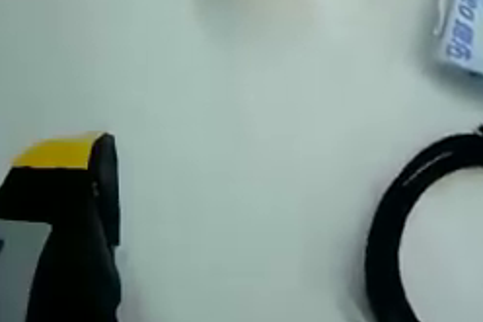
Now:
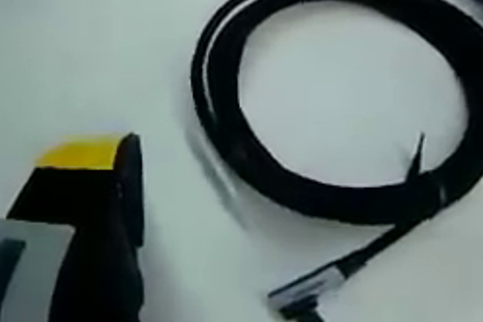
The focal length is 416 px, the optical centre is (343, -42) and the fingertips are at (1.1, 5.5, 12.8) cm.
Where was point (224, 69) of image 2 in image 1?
[387, 243]
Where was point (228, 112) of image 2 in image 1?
[387, 286]
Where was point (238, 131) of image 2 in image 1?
[395, 305]
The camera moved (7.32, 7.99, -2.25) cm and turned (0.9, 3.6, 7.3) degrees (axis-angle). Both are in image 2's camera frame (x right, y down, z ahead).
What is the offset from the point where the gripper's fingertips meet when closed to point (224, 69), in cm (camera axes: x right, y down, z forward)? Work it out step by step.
In image 1: (387, 243)
Lens distortion: too large to triangulate
Depth by eye ≈ 15.7 cm
Right of the camera ≈ -4.8 cm
Down from the camera ≈ 4.4 cm
Offset = (right, down, depth) - fingertips = (-4.8, 4.4, 15.7) - (1.1, 5.5, 12.8) = (-5.9, -1.1, 2.9) cm
Is that point where the fingertips would close? no
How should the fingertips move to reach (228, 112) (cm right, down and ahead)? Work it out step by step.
In image 1: (387, 286)
Lens distortion: too large to triangulate
Depth by eye ≈ 14.2 cm
Right of the camera ≈ -4.3 cm
Down from the camera ≈ 5.7 cm
Offset = (right, down, depth) - fingertips = (-4.3, 5.7, 14.2) - (1.1, 5.5, 12.8) = (-5.4, 0.2, 1.4) cm
Is that point where the fingertips would close? no
